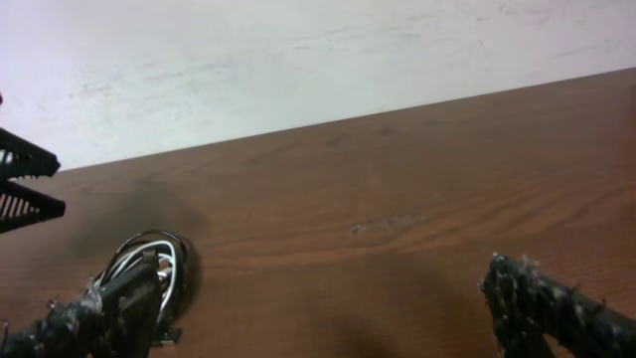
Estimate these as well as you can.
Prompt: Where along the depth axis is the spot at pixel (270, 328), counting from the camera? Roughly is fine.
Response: 11 in.

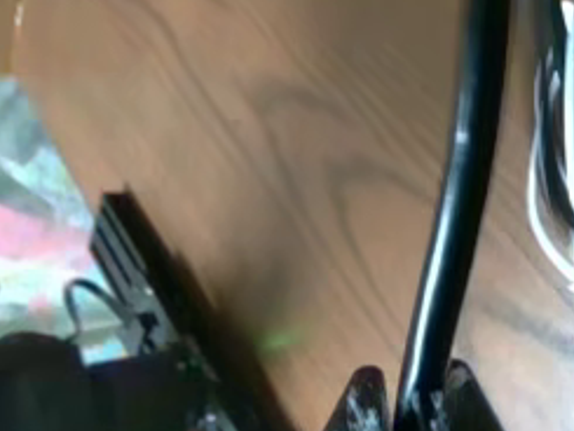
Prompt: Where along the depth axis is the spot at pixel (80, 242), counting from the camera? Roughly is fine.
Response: 46 in.

